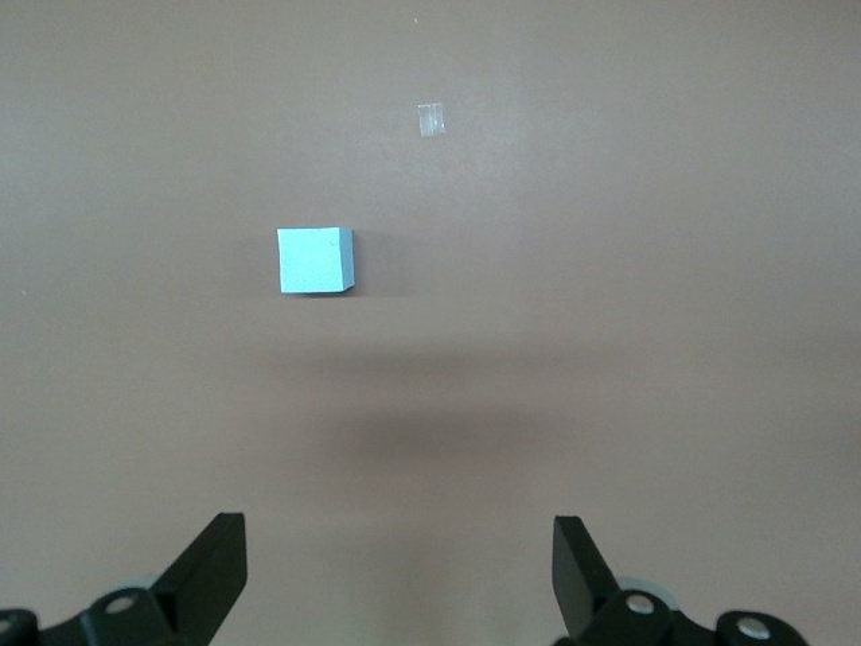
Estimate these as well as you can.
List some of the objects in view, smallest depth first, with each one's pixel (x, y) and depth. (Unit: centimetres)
- light blue cube: [315, 260], 49.0 cm
- clear tape piece: [432, 123], 51.4 cm

